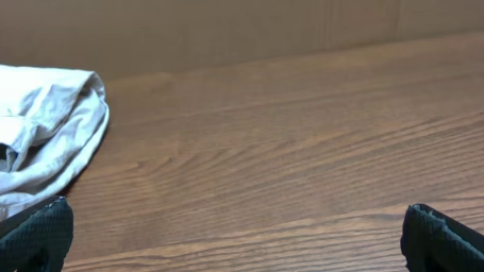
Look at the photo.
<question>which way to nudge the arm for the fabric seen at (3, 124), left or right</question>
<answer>Left, I think.</answer>
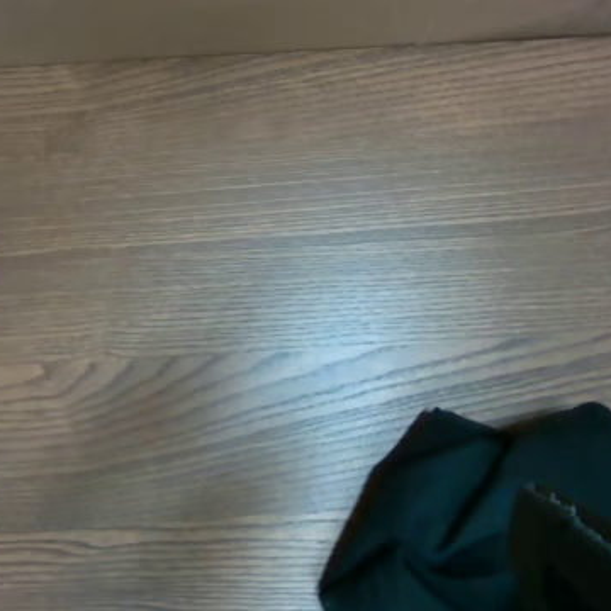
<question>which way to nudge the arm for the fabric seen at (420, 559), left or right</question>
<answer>Right, I think.</answer>
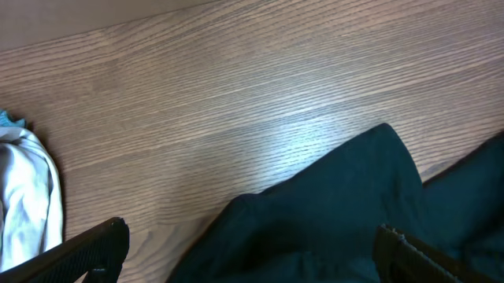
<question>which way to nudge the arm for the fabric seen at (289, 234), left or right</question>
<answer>Right, I think.</answer>
